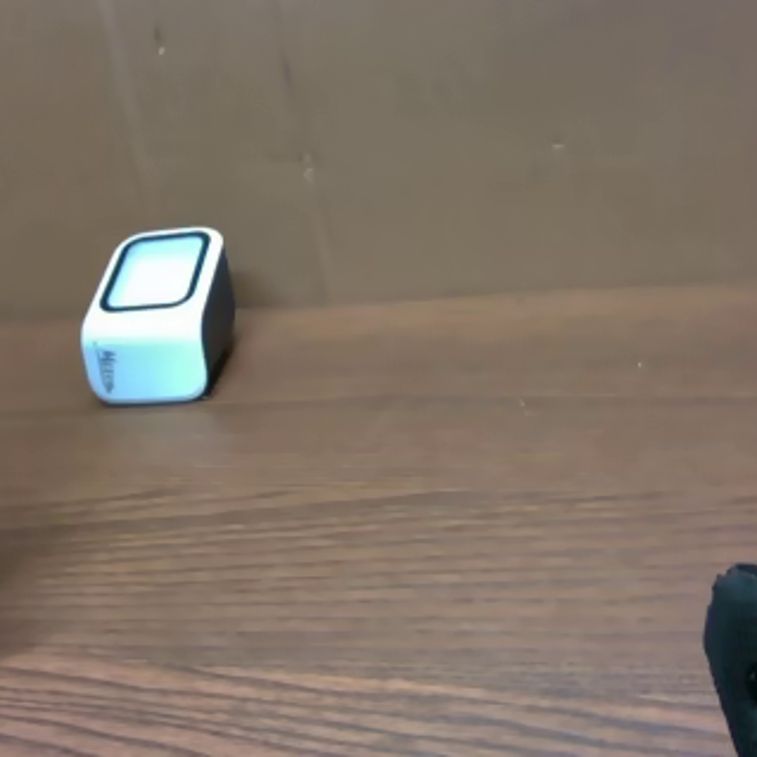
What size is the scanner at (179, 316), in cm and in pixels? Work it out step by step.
Physical size ≈ 10.6 cm
Edges: (86, 316), (233, 316)
Size in pixels = 233 − 86 = 147 px
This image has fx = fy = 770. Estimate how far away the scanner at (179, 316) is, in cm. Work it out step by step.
Distance = focal length × physical size / size in pixels = 770 × 10.6 / 147 = 55.5 cm
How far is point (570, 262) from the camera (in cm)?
60.4
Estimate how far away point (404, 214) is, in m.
0.62
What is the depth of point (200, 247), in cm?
57.5
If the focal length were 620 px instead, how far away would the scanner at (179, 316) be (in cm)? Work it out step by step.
Distance = focal length × physical size / size in pixels = 620 × 10.6 / 147 = 44.7 cm
